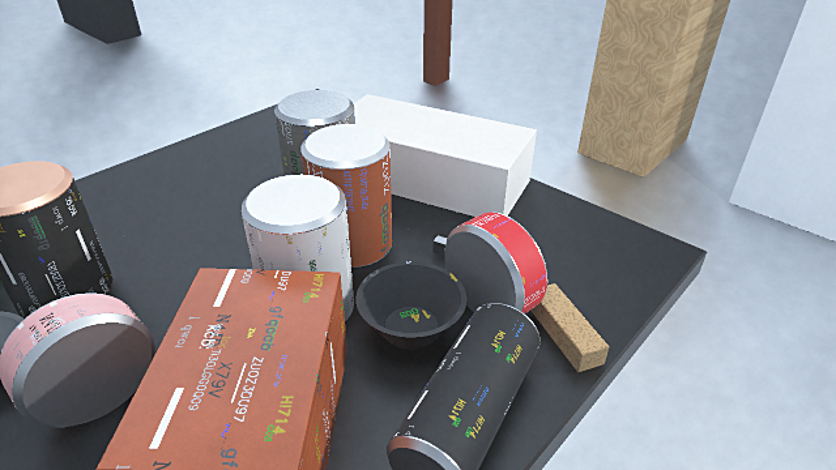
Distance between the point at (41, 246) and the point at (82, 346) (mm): 114
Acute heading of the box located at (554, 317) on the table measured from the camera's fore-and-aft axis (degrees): 21
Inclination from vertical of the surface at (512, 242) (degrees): 65
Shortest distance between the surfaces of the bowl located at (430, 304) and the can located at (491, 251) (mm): 6
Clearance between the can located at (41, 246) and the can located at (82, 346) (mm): 77
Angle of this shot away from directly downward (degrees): 53
